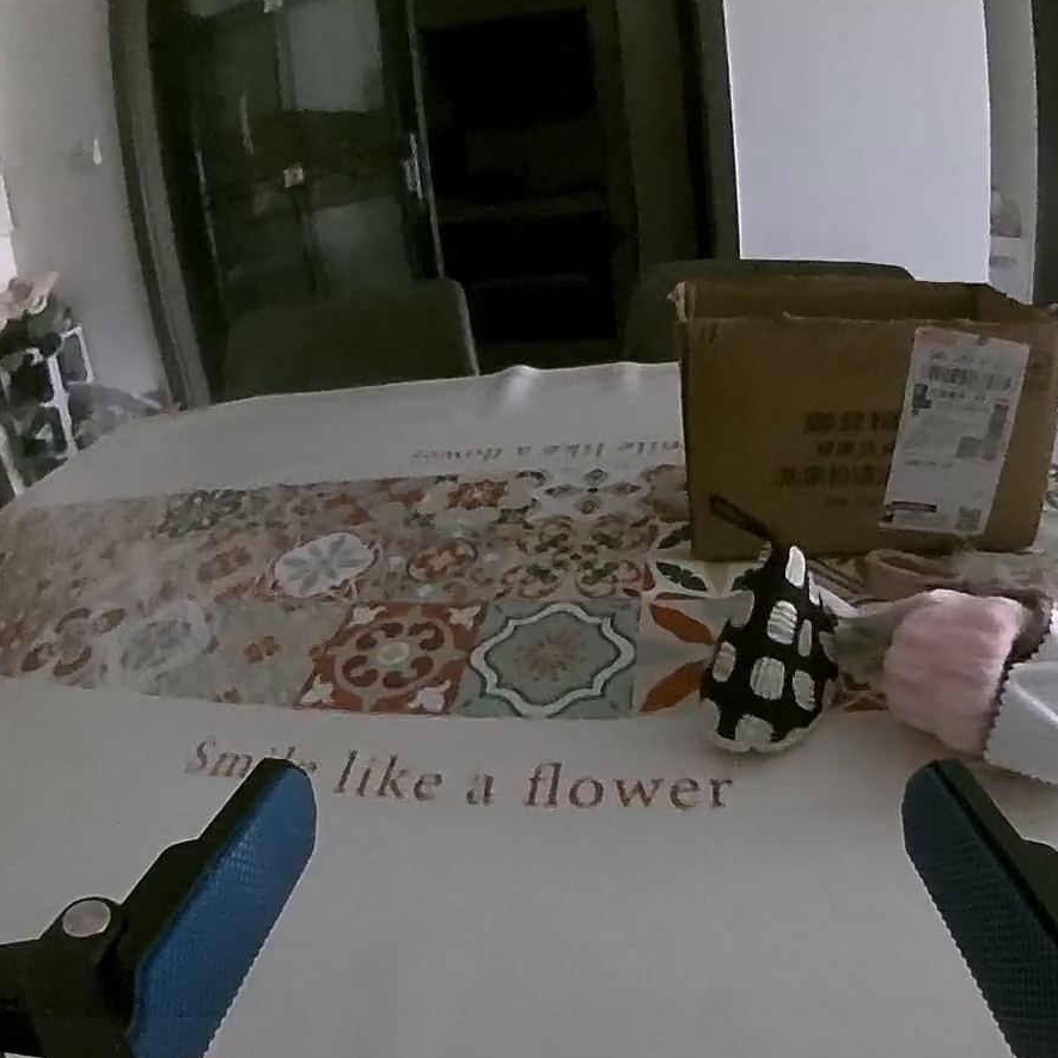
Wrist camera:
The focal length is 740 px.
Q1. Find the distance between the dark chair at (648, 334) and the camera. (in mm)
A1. 867 mm.

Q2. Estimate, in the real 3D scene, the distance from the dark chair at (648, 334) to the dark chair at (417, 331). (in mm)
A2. 298 mm.

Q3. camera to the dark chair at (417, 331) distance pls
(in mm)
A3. 899 mm.

